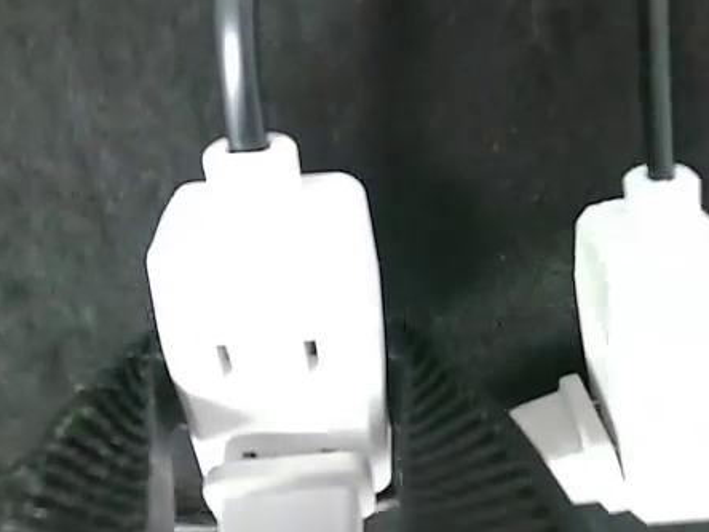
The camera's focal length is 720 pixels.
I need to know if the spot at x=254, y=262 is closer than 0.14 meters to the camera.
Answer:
yes
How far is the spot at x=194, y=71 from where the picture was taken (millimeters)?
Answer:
117 millimeters, roughly.
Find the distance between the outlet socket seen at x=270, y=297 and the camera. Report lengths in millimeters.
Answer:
The camera is 94 millimeters from the outlet socket seen at x=270, y=297.
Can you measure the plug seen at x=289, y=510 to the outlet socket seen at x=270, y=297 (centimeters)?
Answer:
Roughly 3 centimeters.
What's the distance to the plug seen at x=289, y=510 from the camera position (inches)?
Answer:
Somewhere near 4 inches.
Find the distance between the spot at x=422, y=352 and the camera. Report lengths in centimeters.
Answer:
The camera is 12 centimeters from the spot at x=422, y=352.
